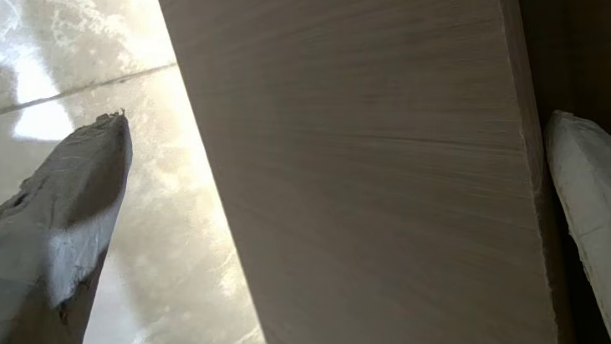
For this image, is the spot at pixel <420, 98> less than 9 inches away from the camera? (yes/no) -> Yes.
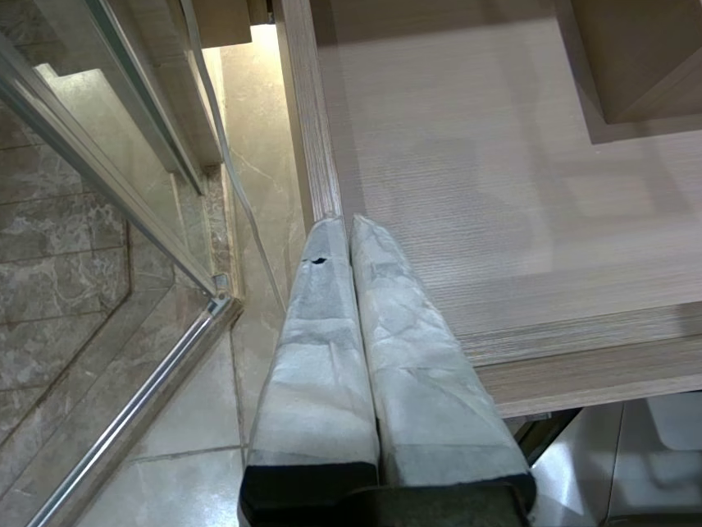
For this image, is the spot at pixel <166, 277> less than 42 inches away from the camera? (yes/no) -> Yes.
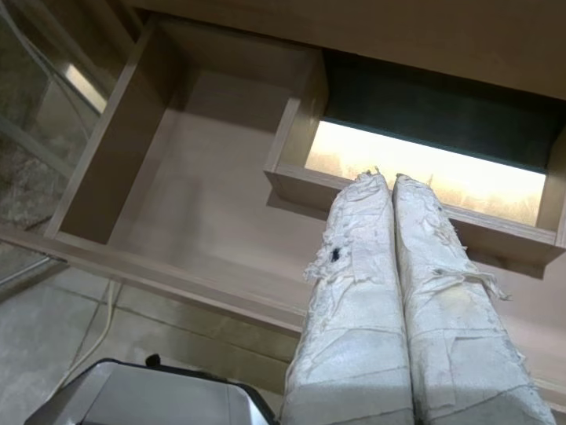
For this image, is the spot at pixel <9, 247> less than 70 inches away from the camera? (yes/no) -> Yes.
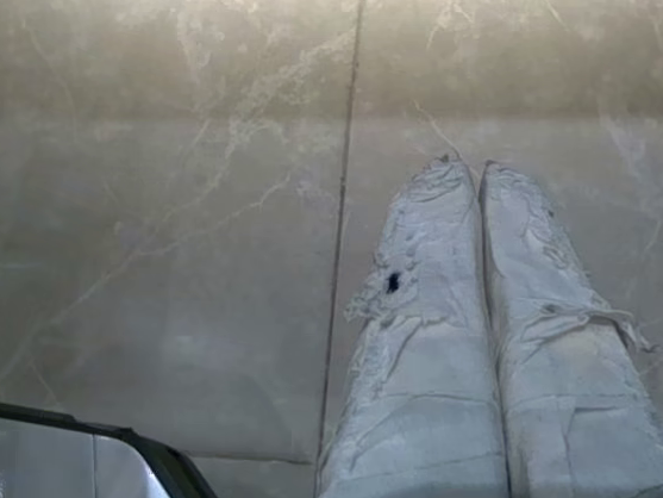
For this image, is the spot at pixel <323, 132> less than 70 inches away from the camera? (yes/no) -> Yes.
